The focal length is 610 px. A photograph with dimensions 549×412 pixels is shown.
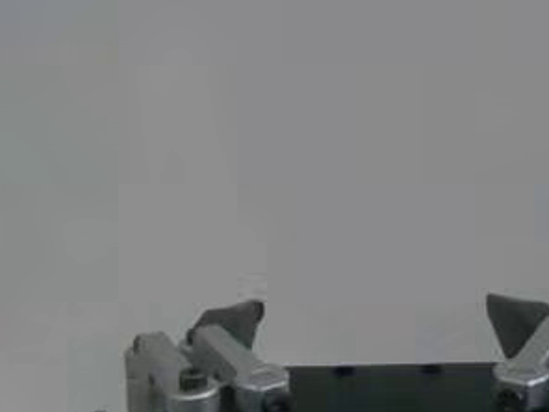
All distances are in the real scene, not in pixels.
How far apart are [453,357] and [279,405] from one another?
0.313 meters

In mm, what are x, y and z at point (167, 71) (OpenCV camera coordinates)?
(-70, -91, 421)

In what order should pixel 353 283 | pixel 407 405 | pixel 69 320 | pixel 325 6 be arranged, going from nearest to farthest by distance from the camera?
pixel 407 405 → pixel 325 6 → pixel 353 283 → pixel 69 320

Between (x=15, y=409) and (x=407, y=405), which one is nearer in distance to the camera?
(x=407, y=405)

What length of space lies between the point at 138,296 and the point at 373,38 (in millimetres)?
249

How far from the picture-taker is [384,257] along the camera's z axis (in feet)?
1.389

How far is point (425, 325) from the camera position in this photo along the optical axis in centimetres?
42.9

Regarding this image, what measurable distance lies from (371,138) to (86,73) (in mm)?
199

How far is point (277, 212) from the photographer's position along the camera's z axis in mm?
430

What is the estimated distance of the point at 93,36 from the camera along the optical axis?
42.6 centimetres

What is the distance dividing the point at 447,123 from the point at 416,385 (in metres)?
0.273

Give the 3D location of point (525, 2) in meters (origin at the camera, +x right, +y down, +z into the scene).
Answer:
(0.160, -0.130, 0.367)

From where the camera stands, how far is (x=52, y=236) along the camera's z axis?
466 mm

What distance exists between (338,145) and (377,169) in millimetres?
31

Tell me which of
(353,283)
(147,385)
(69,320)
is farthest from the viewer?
(69,320)

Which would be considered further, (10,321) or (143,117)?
(10,321)

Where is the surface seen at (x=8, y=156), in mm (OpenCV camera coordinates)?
(-186, -35, 460)

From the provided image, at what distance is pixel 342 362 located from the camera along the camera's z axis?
44.5cm

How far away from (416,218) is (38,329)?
0.961 feet

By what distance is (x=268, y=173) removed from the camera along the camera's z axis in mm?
425

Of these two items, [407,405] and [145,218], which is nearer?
[407,405]

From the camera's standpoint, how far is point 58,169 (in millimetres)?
454

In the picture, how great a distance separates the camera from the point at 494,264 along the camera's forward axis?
41.0 centimetres
